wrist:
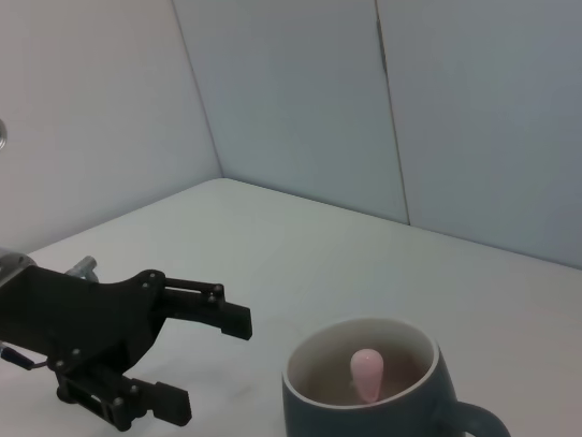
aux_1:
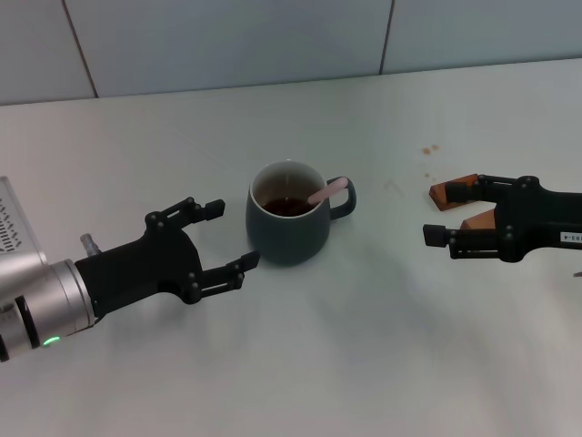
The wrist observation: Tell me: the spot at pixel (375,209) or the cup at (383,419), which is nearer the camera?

The cup at (383,419) is nearer the lens.

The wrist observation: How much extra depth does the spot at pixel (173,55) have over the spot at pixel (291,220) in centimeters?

It's 14.9 cm farther away.

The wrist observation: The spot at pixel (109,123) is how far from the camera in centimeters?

The spot at pixel (109,123) sits about 88.6 cm away.

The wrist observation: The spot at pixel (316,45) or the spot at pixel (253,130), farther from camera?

The spot at pixel (253,130), I'd say.

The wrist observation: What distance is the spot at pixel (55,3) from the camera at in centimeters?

Estimated at 81.2 cm.

